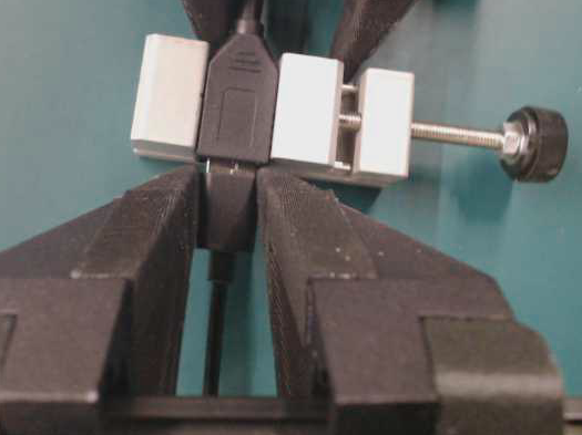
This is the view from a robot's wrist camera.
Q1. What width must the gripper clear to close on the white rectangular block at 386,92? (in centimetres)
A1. 1.1 cm

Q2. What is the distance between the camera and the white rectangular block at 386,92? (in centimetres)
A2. 16.1 cm

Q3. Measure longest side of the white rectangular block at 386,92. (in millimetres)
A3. 27 mm

